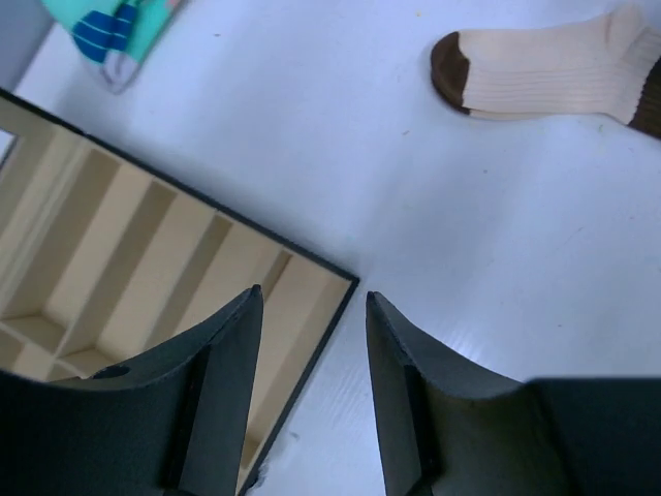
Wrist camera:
> how much to nudge the hand left or right for the beige sock near (x=593, y=66)
In cm, please.
right: 22.9
> The beige sock near (x=593, y=66) — how far ahead of the fingertips along the approach axis? In cm, please. Digits only.
26.1
